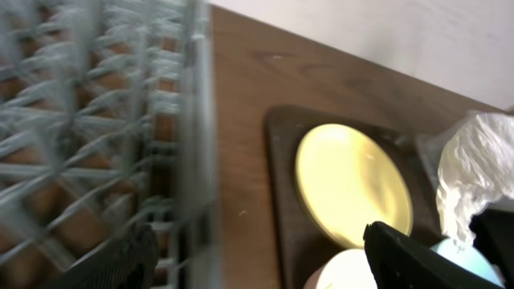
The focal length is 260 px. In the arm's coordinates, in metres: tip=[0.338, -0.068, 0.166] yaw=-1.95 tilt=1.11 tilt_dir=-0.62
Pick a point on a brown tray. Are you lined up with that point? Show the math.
Brown tray: pixel (307, 249)
Going straight down, the gripper lands at: (200, 267)
Gap right in the picture ~ 0.142 m
Gap up in the picture ~ 0.041 m
Picture right, in the arm's axes = (cos(yaw), sin(yaw)) = (cos(-1.95), sin(-1.95)) = (-0.370, -0.929)
Picture up, in the arm's axes = (-sin(yaw), cos(yaw)) = (0.929, -0.370)
Move = gap right * picture right + gap up * picture up = 0.142 * (-0.370, -0.929) + 0.041 * (0.929, -0.370) = (-0.014, -0.147) m
New position = tip + move = (0.338, -0.068) + (-0.014, -0.147) = (0.324, -0.215) m
Distance to move = sqrt((-0.014)**2 + (-0.147)**2) = 0.148 m
Lined up (within 0.02 m)? 0.148 >= 0.02, so no
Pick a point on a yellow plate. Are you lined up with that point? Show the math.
Yellow plate: pixel (354, 192)
Going straight down, the gripper lands at: (200, 267)
Gap right in the picture ~ 0.226 m
Gap up in the picture ~ 0.124 m
Picture right, in the arm's axes = (cos(yaw), sin(yaw)) = (cos(-1.95), sin(-1.95)) = (-0.370, -0.929)
Picture up, in the arm's axes = (-sin(yaw), cos(yaw)) = (0.929, -0.370)
Move = gap right * picture right + gap up * picture up = 0.226 * (-0.370, -0.929) + 0.124 * (0.929, -0.370) = (0.032, -0.256) m
New position = tip + move = (0.338, -0.068) + (0.032, -0.256) = (0.370, -0.324) m
Distance to move = sqrt(0.032**2 + (-0.256)**2) = 0.258 m
Lined up (within 0.02 m)? 0.258 >= 0.02, so no
